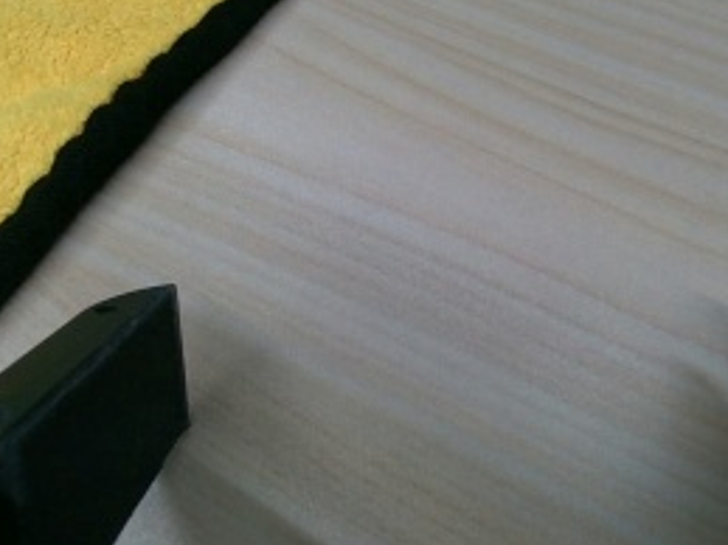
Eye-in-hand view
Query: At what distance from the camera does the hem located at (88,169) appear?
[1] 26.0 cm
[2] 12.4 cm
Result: 2
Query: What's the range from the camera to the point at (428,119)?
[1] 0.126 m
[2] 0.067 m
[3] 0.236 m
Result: 1
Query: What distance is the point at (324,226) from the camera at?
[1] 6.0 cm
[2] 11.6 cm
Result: 2
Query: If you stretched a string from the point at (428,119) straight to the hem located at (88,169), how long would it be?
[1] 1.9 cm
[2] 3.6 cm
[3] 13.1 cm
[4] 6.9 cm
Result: 4
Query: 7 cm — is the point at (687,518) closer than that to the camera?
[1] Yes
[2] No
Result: 2
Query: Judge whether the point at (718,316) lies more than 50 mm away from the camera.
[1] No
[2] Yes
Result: 2
